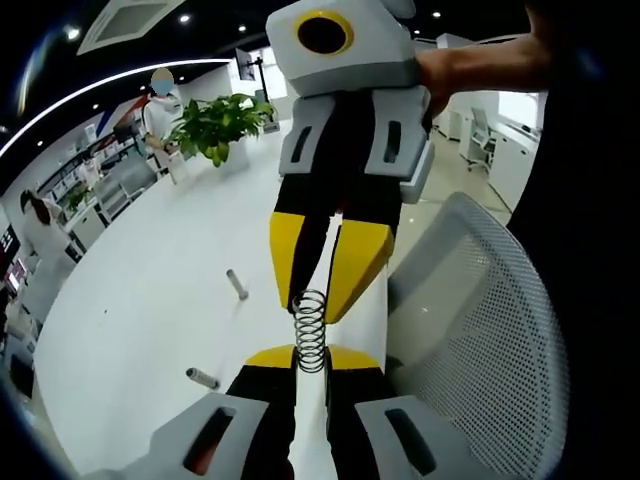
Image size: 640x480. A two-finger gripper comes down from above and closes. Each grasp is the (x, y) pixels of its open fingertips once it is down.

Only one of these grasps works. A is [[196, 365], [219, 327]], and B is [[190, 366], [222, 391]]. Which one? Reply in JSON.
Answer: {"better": "B", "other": "misses"}

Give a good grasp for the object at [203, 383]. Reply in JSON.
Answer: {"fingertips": [[204, 398], [205, 361]]}

